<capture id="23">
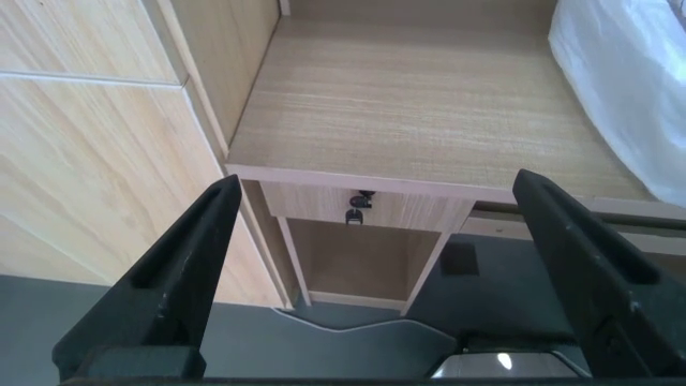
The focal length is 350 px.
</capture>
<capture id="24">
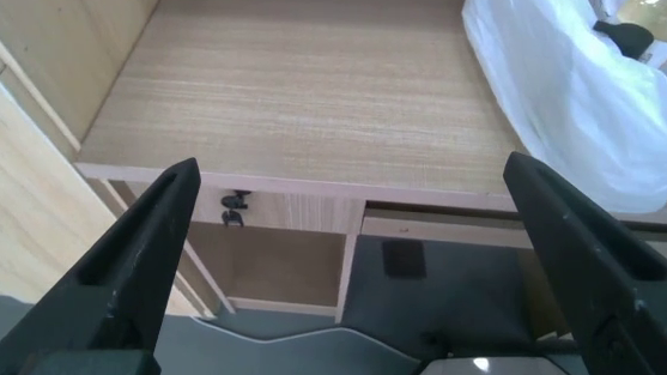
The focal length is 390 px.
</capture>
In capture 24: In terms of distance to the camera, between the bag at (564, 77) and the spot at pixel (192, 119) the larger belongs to the spot at pixel (192, 119).
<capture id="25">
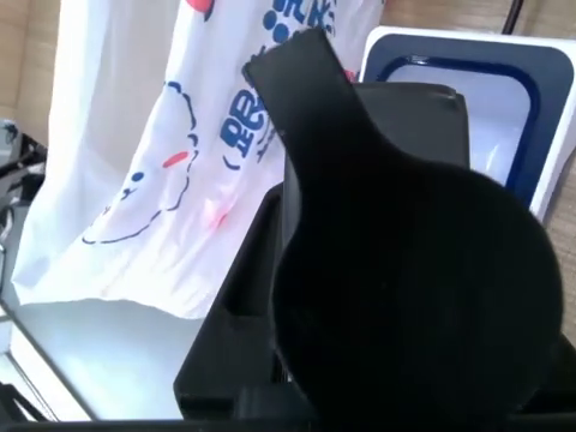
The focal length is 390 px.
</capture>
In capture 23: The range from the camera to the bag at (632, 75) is 374 mm.
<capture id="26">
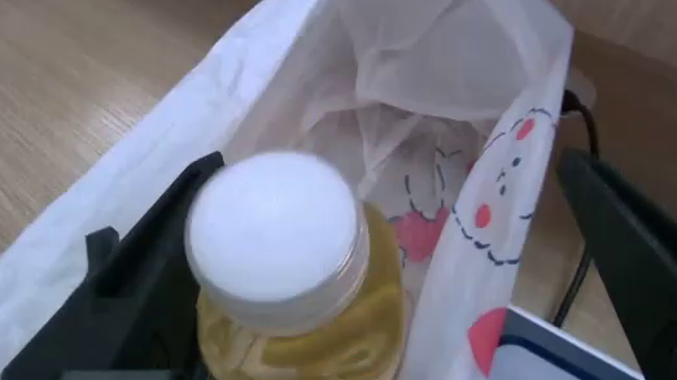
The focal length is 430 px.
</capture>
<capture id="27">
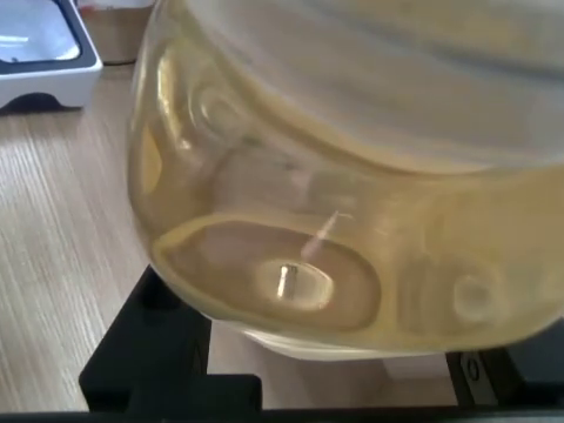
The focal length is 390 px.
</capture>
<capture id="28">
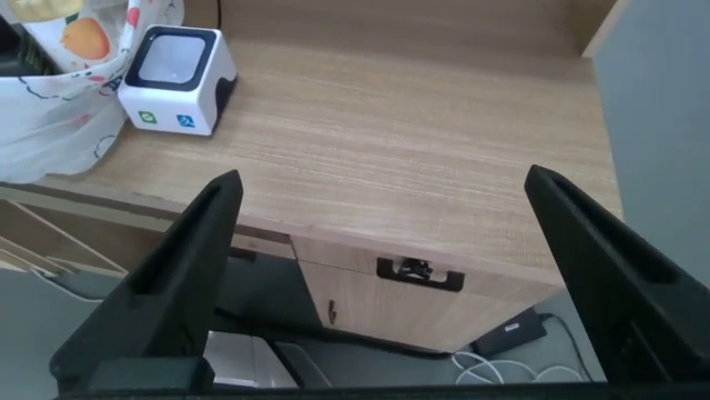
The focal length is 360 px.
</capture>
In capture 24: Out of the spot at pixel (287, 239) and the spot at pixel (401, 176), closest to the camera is the spot at pixel (401, 176).
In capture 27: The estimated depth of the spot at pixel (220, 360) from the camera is 406 mm.
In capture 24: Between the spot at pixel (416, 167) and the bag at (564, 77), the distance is 154 mm.
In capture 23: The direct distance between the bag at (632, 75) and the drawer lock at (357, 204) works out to 342 mm.
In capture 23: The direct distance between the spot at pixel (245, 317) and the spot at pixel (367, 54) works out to 819 mm.
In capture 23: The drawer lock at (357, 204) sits 448 mm from the camera.
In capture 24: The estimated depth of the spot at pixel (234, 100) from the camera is 450 mm.
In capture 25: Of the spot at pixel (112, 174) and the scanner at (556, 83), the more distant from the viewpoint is the spot at pixel (112, 174).
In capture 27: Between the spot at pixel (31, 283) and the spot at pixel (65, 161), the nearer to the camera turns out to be the spot at pixel (31, 283).
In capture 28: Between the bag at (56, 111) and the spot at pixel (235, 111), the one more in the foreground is the bag at (56, 111).
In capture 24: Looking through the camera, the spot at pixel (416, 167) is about 417 mm away.
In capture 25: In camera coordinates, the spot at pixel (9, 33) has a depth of 579 mm.
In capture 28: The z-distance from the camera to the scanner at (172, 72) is 402 mm.
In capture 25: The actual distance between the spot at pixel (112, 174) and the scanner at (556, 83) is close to 245 mm.
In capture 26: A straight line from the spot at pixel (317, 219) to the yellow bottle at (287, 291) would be 17 mm long.
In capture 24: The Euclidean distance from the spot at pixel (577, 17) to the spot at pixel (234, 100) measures 354 mm.
